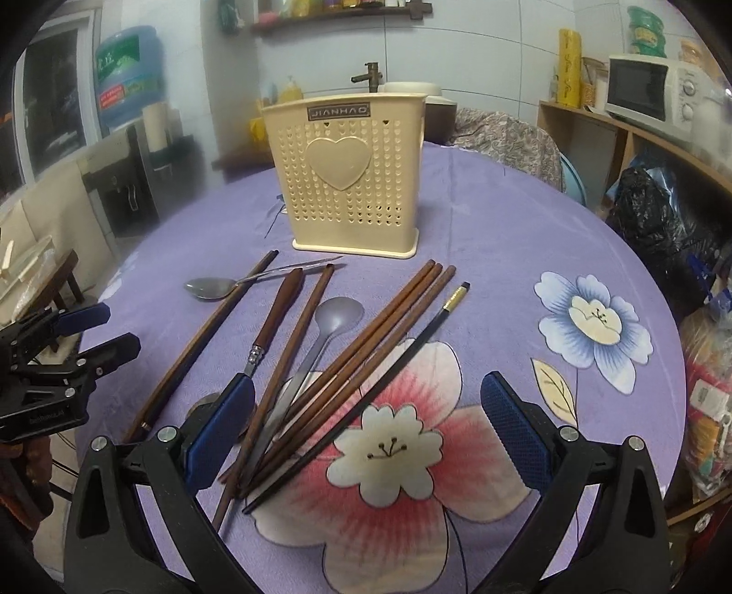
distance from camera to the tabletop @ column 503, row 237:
11.5 inches
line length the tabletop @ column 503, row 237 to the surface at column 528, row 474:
11.0 inches
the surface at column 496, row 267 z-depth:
10.0 inches
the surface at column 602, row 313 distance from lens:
7.8 inches
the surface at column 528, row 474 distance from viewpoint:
2.5 inches
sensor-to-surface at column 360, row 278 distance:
9.9 inches
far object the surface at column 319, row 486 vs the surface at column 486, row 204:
The surface at column 486, row 204
